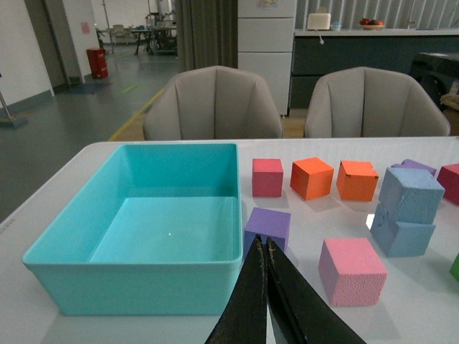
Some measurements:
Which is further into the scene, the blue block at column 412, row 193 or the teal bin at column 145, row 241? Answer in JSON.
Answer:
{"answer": "teal bin"}
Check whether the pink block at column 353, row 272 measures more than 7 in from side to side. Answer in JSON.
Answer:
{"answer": false}
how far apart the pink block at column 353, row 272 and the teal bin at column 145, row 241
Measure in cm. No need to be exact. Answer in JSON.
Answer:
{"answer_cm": 32}
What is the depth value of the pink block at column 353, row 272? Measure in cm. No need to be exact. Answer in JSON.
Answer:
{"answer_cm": 33}
